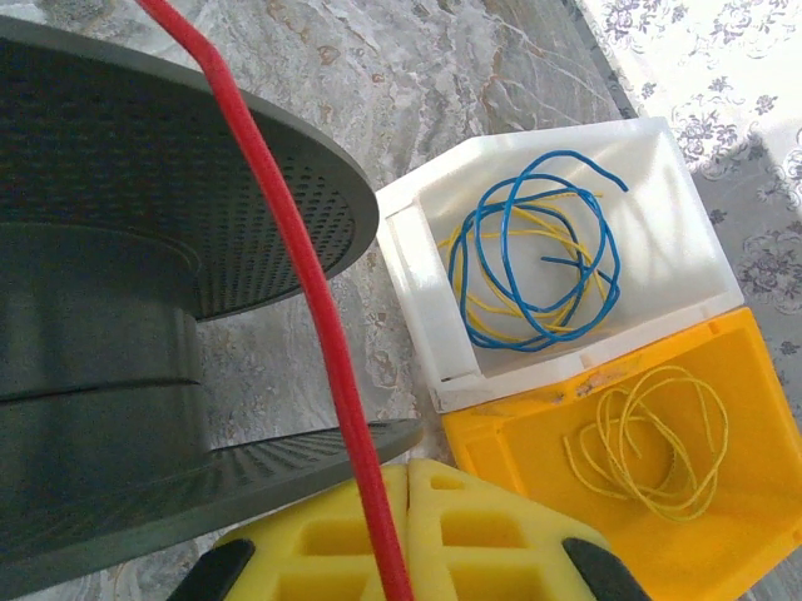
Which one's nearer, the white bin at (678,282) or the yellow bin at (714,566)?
the yellow bin
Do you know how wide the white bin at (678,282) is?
roughly 4.7 inches
